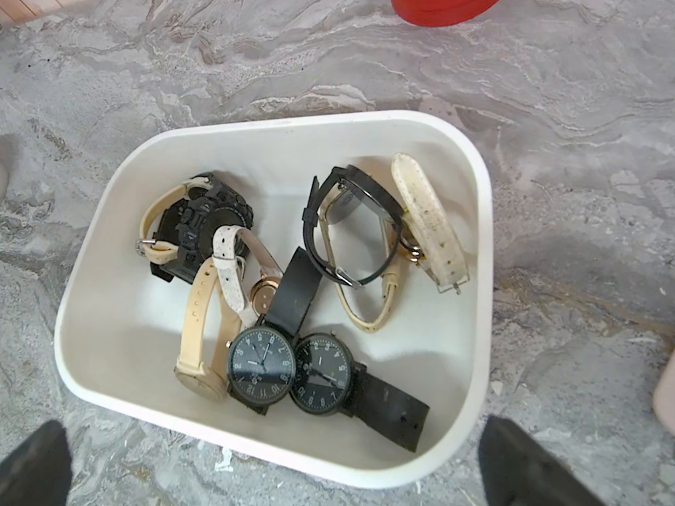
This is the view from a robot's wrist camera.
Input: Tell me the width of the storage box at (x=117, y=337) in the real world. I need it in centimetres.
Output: ~17 cm
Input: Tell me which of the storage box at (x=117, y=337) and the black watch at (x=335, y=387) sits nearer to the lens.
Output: the black watch
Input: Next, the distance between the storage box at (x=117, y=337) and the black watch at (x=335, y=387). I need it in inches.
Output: ~6 in
